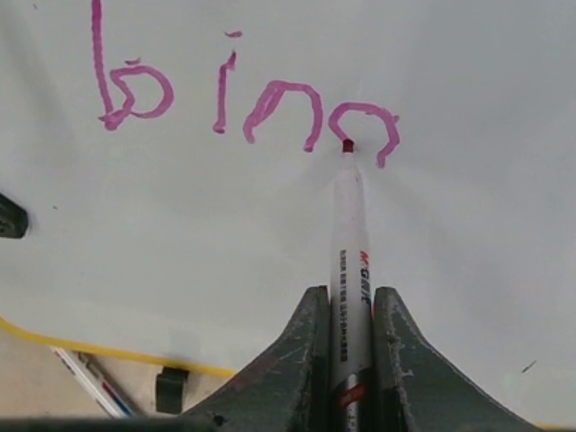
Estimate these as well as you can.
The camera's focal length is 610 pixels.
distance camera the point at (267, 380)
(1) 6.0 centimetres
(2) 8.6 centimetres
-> 2
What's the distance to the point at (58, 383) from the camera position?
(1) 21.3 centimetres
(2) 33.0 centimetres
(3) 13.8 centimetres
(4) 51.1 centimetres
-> 2
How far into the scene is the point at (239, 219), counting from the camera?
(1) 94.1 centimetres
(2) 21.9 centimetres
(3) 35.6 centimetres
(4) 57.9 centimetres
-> 2
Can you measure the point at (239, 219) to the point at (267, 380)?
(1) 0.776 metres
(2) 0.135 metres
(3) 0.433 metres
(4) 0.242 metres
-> 2
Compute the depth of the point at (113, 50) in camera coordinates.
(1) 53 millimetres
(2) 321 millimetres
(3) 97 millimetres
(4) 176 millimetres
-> 4
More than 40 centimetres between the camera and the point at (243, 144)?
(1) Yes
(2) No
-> 2
